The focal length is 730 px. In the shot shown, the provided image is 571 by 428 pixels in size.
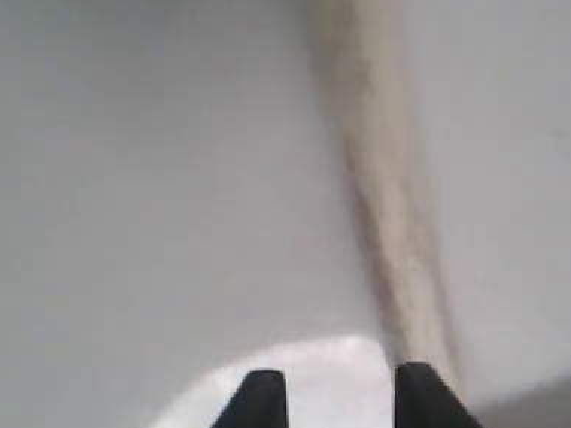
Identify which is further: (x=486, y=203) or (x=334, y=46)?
(x=486, y=203)

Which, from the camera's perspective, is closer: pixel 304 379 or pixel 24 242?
pixel 24 242

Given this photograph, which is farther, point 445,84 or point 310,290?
point 310,290

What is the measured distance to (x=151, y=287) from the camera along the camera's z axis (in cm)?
14.8

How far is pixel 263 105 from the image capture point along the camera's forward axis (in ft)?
0.43

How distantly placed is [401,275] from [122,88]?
7.0cm

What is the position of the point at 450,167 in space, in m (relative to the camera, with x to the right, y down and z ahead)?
(0.033, -0.009, 0.144)

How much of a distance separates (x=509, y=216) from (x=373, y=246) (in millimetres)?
30

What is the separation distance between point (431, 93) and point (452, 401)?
59 millimetres

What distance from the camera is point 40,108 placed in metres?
0.12

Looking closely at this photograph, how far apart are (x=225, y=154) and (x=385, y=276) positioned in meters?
0.05

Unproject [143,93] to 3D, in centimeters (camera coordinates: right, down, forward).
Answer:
(-2.4, -2.0, 12.6)

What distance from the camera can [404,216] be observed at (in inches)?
5.85

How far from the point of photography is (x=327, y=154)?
0.14m

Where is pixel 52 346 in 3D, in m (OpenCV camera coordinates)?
(-0.047, 0.027, 0.152)

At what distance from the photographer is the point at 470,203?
14.9 cm

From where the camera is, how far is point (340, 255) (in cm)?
15.1

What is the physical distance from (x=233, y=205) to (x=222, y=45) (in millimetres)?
32

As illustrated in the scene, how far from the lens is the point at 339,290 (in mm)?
156

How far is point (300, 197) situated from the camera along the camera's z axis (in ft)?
0.47

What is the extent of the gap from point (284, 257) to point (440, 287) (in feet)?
0.12
